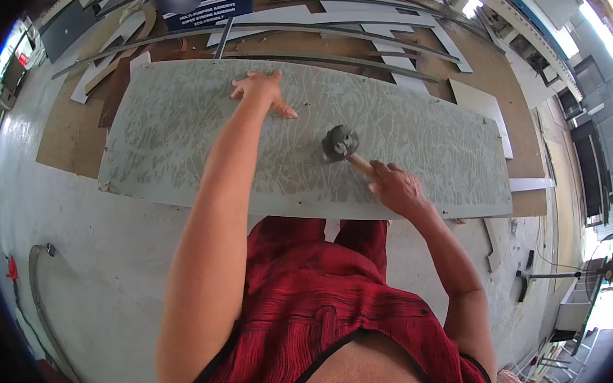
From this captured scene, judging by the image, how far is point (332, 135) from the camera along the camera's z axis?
0.361 m

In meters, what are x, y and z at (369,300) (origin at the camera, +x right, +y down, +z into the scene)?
(0.075, 0.138, 0.244)

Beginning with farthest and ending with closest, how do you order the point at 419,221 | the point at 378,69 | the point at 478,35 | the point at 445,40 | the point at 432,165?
the point at 478,35 → the point at 445,40 → the point at 378,69 → the point at 432,165 → the point at 419,221

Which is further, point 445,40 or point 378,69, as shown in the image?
point 445,40

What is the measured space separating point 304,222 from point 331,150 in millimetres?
242

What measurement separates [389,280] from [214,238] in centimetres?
103.5

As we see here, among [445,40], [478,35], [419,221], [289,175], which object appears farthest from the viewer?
[478,35]

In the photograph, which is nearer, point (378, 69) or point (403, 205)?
point (403, 205)

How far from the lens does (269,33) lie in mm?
537

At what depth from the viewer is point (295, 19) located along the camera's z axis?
547 millimetres

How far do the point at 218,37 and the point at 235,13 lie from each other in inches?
4.59

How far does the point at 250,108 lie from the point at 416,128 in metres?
0.415

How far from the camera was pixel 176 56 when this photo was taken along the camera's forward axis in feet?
1.522

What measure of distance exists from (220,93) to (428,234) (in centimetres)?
50.9

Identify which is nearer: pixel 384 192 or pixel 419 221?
pixel 419 221

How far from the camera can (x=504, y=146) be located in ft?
1.892

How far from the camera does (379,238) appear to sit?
0.584 metres

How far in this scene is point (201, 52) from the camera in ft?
1.608

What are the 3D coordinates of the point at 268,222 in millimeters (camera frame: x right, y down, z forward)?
(-96, 78, 547)

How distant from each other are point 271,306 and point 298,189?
251 millimetres

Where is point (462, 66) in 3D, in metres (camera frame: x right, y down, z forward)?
(0.626, -0.492, 0.619)

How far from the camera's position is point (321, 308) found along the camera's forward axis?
21.8cm

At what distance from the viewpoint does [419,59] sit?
58.2 cm
